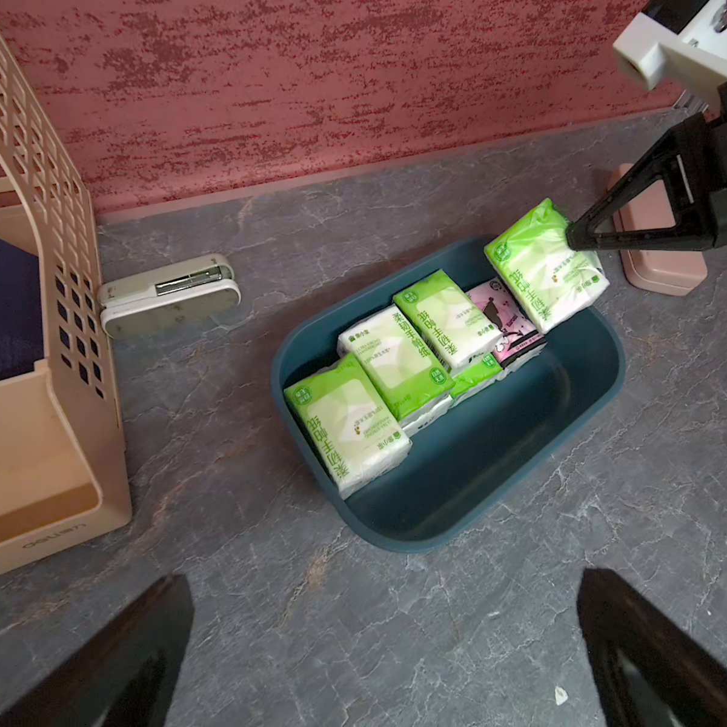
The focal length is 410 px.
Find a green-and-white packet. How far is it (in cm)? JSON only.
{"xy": [452, 324], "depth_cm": 30.8}
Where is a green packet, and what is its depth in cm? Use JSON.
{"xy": [360, 440], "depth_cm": 25.4}
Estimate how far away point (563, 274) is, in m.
0.30
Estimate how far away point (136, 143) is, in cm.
39.0
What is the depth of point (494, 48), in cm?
46.5
